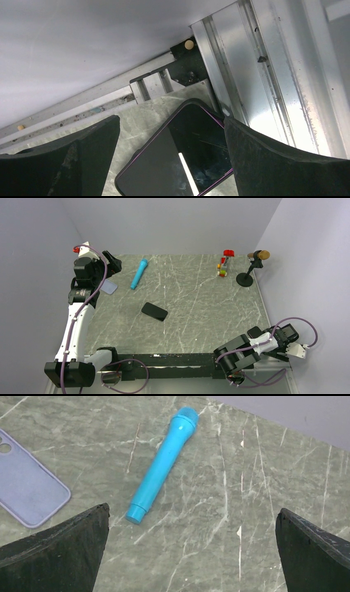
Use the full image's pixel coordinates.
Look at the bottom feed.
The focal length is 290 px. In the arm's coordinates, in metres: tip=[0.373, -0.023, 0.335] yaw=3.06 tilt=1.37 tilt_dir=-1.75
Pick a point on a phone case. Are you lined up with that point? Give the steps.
Phone case: pixel (9, 476)
Where the gripper would land if lowered vertically: (102, 579)
Error right in the picture ≈ -0.150 m
Error up in the picture ≈ 0.128 m
Picture right, in the arm's axes = (cos(yaw), sin(yaw)) = (cos(3.06), sin(3.06)) = (-0.997, 0.082)
Picture up, in the arm's axes = (-sin(yaw), cos(yaw)) = (-0.082, -0.997)
Move = error right * picture right + error up * picture up = -0.150 * (-0.997, 0.082) + 0.128 * (-0.082, -0.997) = (0.139, -0.140) m
Target = tip + move = (0.373, -0.023) + (0.139, -0.140) = (0.512, -0.163) m
Length of the move = sqrt(0.139^2 + (-0.140)^2) = 0.197 m
Lined up (within 0.02 m)? 0.197 >= 0.02, so no
